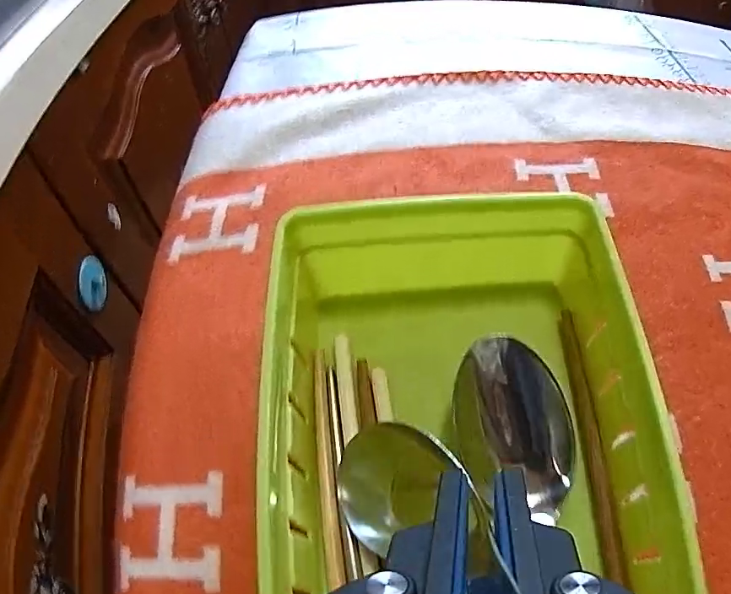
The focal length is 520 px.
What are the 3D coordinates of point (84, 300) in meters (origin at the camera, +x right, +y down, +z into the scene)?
(-0.200, -0.003, 0.330)

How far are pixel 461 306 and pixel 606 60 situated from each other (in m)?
0.254

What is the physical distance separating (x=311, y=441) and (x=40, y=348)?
217 millimetres

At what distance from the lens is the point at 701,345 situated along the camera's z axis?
7.36 inches

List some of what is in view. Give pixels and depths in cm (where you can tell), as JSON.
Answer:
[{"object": "white countertop", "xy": [9, 121]}, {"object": "lime-green utensil tray", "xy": [305, 289], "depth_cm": 19.9}, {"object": "steel spoon", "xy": [389, 483], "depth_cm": 14.5}]

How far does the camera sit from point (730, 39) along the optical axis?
36.4 cm

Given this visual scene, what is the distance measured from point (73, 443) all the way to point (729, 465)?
0.363 metres

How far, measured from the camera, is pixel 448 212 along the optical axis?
186 mm

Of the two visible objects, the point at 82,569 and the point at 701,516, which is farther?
the point at 82,569

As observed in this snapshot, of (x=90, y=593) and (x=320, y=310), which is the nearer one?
(x=320, y=310)

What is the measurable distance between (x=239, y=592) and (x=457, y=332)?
0.129 meters

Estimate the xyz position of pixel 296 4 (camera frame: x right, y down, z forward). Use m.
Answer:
(-0.169, -0.605, 0.954)

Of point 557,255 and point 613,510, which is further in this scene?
point 557,255

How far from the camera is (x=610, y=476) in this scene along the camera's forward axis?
155mm

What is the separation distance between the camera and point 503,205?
18.3cm

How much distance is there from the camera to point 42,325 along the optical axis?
285 mm

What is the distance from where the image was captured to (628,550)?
0.136 meters

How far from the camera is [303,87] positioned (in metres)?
0.319
